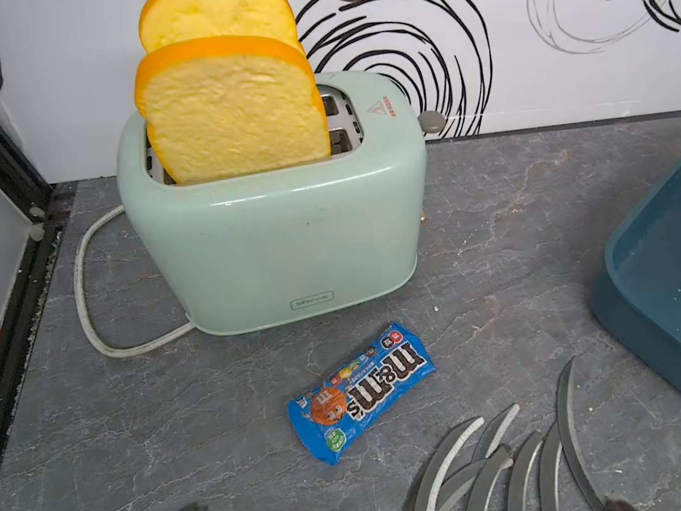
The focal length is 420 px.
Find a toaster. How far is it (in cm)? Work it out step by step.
Position in the image: (279, 246)
Endpoints: (138, 234), (424, 172)
Apparent size = sqrt((424 - 138)^2 + (234 - 172)^2) = 293 px
Physical size: about 20.5 cm
Depth = focal length * physical size / apparent size = 420 * 20.5 / 293 = 29.4 cm
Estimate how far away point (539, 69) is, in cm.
56.2
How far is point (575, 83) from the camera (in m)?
0.591
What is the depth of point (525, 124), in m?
0.621
